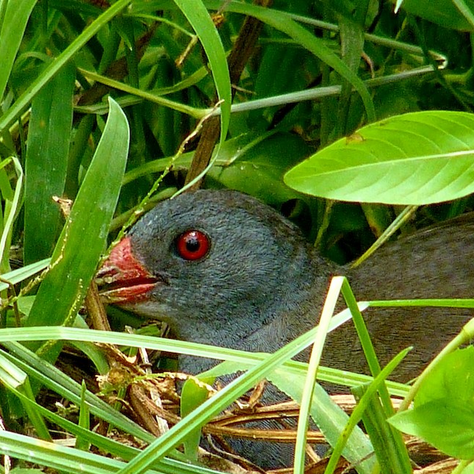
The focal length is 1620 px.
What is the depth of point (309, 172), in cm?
24.1
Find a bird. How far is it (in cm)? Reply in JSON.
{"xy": [287, 285], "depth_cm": 38.3}
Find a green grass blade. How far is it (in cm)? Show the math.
Pixel: (84, 228)
Opposite edges: (51, 323), (124, 115)
Apparent span = √((124 − 51)² + (323 − 115)²) = 220 px
Physical span ≈ 4.3 cm
Distance = focal length × physical span ÷ apparent span = 1620 × 4.3 ÷ 220 = 31.7 cm
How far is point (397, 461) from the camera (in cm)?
26.1
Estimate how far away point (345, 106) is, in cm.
36.7
